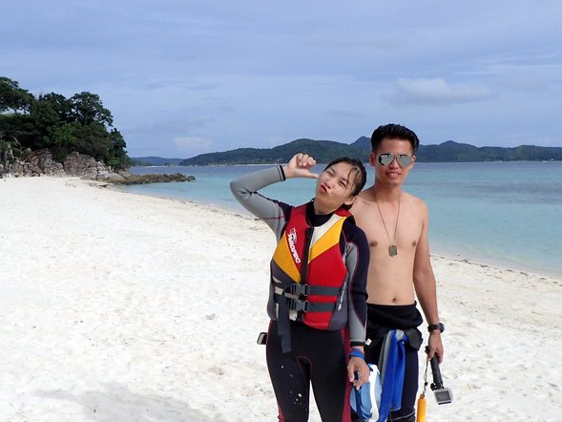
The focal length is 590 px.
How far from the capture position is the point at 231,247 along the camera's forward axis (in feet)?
46.8

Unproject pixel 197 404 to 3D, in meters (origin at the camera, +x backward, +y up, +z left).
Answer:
(-4.63, -1.55, 0.66)

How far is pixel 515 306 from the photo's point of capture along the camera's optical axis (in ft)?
33.4

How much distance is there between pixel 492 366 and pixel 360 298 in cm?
412

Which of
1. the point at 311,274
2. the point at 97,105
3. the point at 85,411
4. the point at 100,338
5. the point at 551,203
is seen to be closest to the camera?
the point at 311,274

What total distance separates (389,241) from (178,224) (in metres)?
18.0

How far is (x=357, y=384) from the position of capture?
8.84 feet

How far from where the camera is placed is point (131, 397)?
4.61 meters

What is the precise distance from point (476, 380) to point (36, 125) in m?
68.6

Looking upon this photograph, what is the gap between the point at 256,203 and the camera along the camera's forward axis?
286 cm

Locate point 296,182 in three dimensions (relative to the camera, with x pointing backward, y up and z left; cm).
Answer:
(-7682, 345, -178)

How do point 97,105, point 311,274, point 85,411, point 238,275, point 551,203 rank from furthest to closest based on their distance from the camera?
point 97,105 > point 551,203 > point 238,275 > point 85,411 > point 311,274

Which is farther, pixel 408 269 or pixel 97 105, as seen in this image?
pixel 97 105

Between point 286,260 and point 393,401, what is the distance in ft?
3.01

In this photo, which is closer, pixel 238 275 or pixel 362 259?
pixel 362 259

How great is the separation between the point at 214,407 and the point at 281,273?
7.52 feet

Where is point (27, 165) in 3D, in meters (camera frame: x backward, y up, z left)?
(-65.19, 5.22, 28.77)

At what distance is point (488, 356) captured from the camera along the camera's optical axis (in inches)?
260

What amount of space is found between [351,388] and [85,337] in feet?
13.4

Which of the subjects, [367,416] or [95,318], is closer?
[367,416]

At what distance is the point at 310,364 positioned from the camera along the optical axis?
2775 millimetres

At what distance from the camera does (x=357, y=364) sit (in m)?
2.69

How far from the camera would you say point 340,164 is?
277 centimetres
